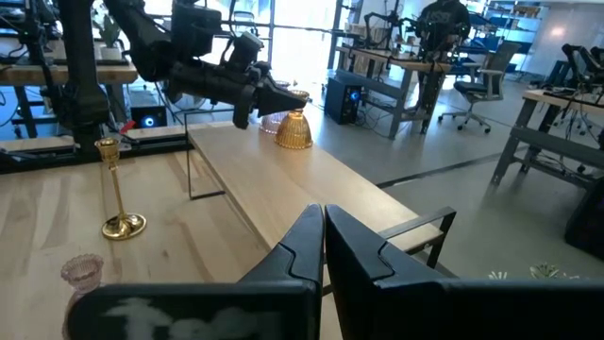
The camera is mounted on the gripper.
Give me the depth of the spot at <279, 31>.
4.43 meters.
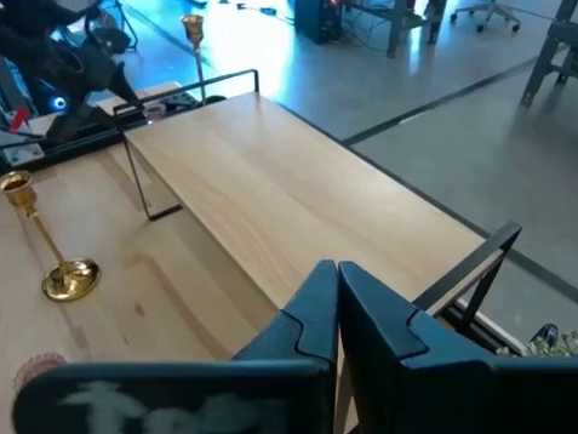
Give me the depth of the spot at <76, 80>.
0.53 meters.
